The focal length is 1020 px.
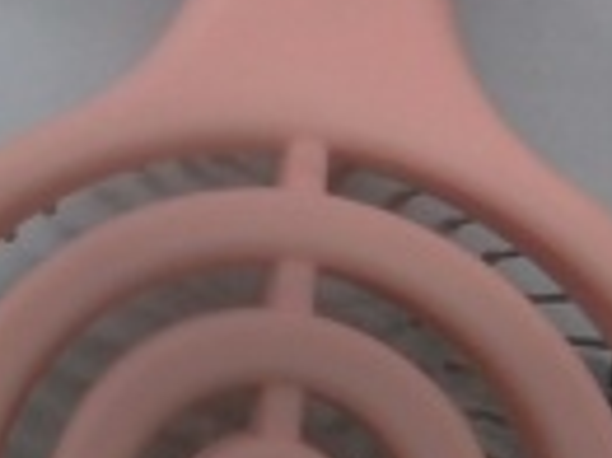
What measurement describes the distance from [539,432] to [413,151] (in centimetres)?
2.1

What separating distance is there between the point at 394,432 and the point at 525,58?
55mm

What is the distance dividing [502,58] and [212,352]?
57 millimetres

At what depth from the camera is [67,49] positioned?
0.106 metres

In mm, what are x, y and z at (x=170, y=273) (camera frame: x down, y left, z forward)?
(3, 9, 67)

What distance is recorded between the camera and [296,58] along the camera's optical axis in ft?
0.243

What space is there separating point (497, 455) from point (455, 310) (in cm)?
1.0

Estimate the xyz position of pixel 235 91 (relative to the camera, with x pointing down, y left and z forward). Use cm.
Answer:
(-1.0, 0.5, 7.3)

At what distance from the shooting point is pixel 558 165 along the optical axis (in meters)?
0.109

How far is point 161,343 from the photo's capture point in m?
0.065

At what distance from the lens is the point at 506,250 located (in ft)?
0.254

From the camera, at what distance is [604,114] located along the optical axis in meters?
0.109

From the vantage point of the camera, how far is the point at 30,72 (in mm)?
106

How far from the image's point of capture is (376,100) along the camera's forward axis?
0.243 ft

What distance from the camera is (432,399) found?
66mm

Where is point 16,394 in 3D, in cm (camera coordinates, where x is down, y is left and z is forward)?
(1.1, 1.9, 6.3)
